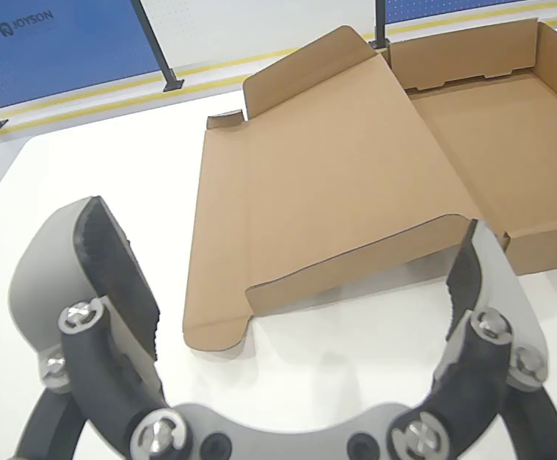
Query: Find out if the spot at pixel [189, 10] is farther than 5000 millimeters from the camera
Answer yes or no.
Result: No
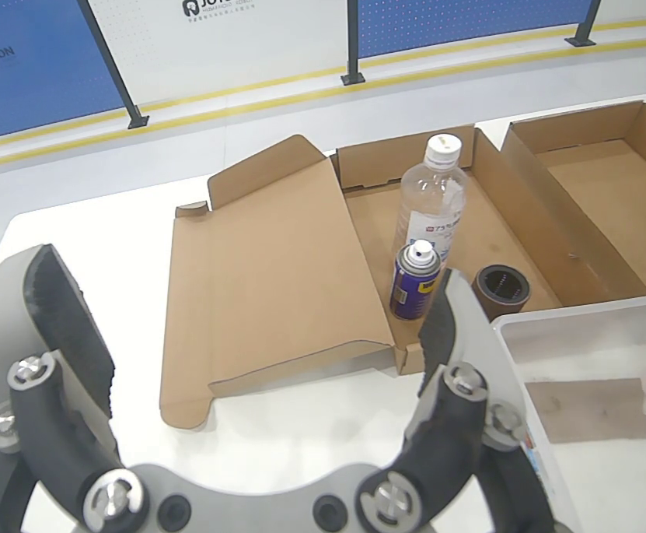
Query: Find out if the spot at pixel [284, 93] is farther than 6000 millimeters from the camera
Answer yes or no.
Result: No
